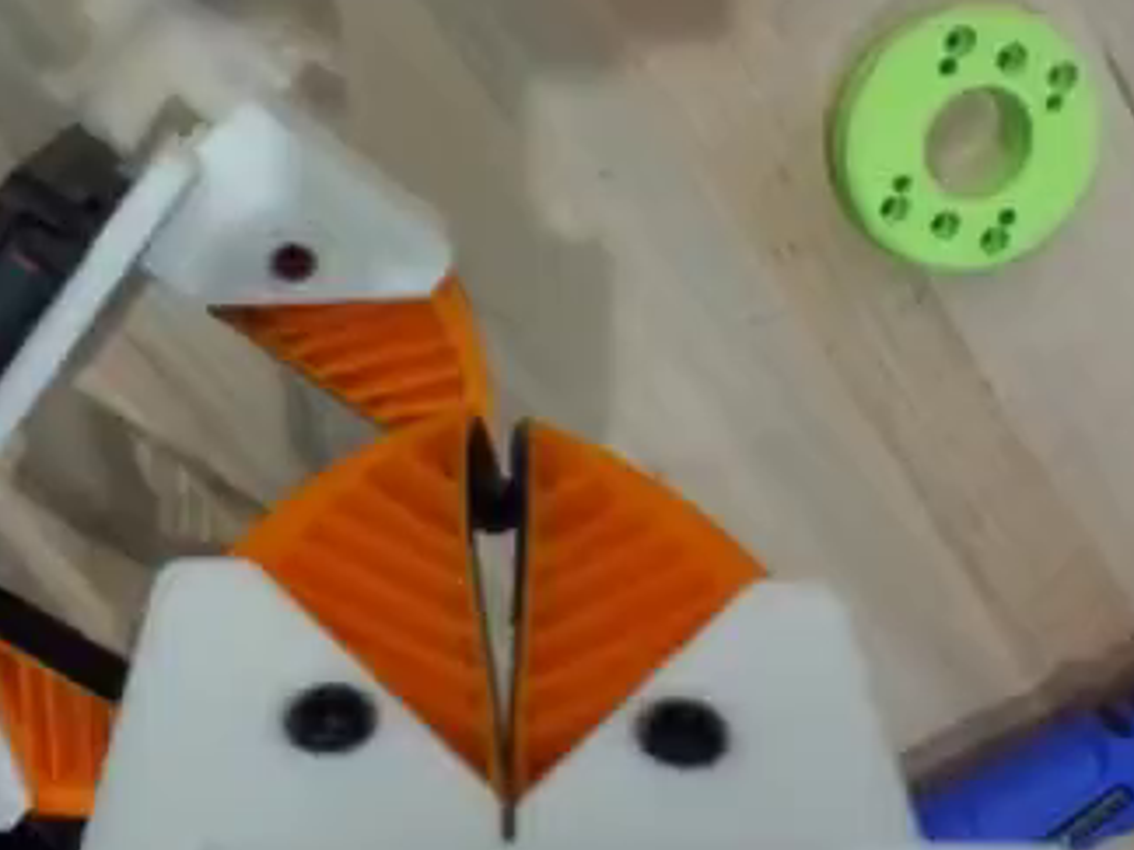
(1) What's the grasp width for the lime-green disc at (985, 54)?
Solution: I'd estimate 8.7 centimeters.
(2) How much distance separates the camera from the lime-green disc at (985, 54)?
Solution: Around 41.5 centimeters.
